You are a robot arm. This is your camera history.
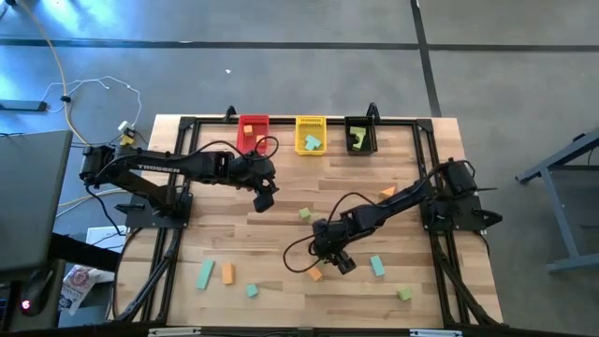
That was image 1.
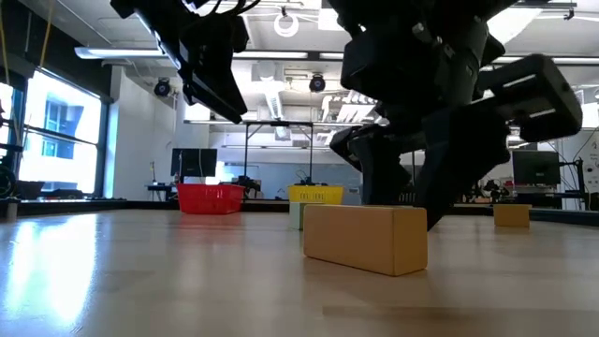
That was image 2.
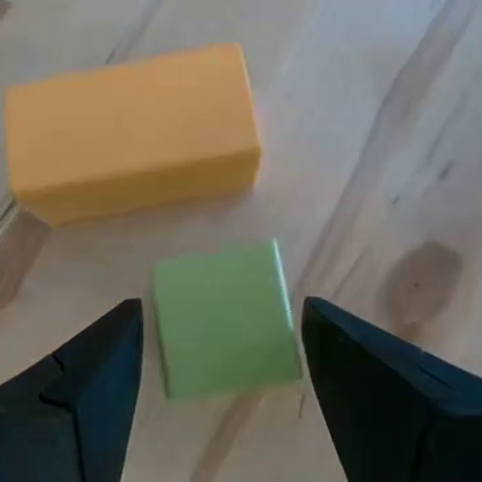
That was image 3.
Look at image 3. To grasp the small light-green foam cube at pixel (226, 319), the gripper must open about 3.0cm.
